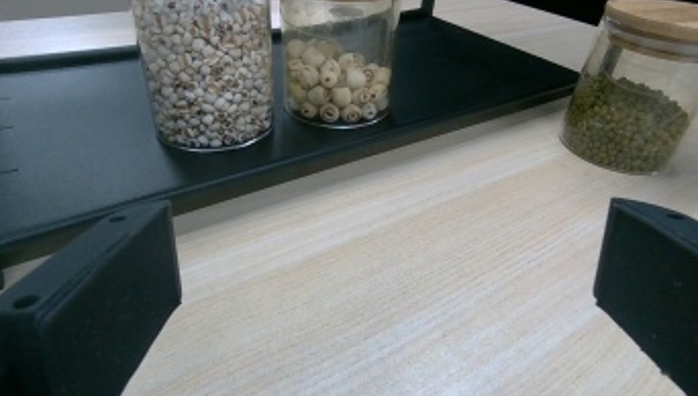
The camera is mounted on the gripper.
Can you tell if the surface at (676, 27) is more than 3.8 inches away from the camera? (yes/no) -> yes
Can you tell if the surface at (290, 341) is more than 3 inches away from the camera? (yes/no) -> yes
Can you tell if the surface at (666, 70) is more than 20 inches away from the camera? (yes/no) -> no
Can you tell if the surface at (619, 368) is more than 3 inches away from the camera? (yes/no) -> yes
Can you tell if the surface at (82, 141) is more than 3.7 inches away from the camera? (yes/no) -> yes
Can you tell if the surface at (515, 25) is more than 40 inches away from the camera? (yes/no) -> no
Please determine how far apart the surface at (666, 70) and the surface at (90, 111) are. Reply in plain English. -> Around 12.3 inches.
